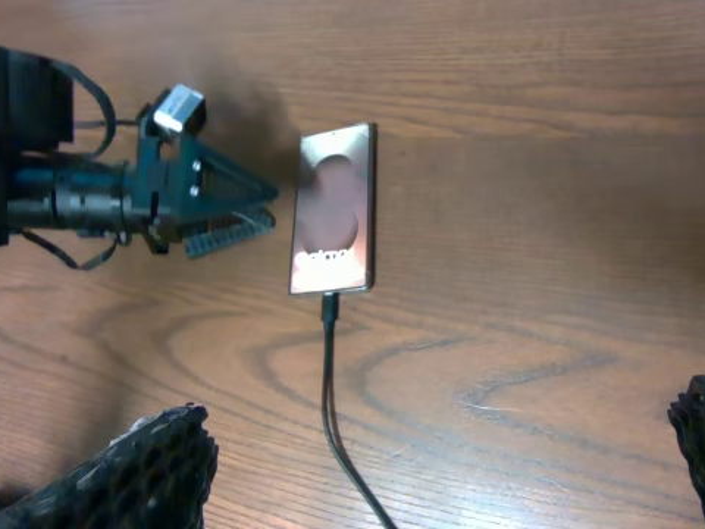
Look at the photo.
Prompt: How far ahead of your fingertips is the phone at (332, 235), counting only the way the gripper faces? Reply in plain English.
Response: Measured along the approach axis, the fingertips are short of the phone at (332, 235) by 32.4 centimeters.

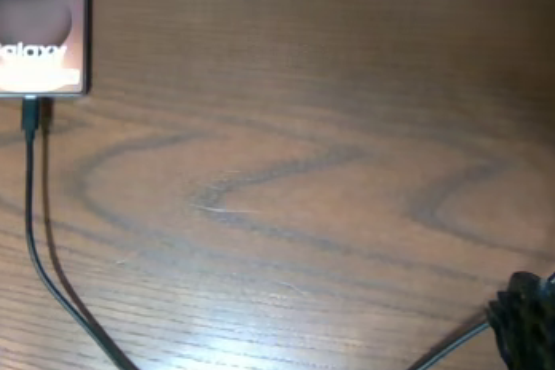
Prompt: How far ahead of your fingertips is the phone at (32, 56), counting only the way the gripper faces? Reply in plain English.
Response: Measured along the approach axis, the fingertips are short of the phone at (32, 56) by 30.4 centimeters.

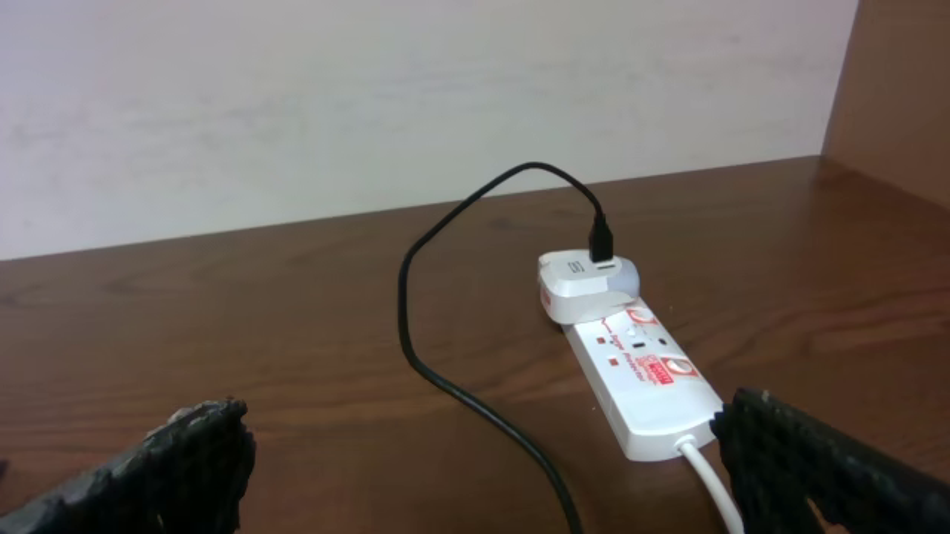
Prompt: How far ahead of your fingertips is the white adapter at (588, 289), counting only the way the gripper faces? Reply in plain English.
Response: Measured along the approach axis, the fingertips are short of the white adapter at (588, 289) by 22.5 centimeters.

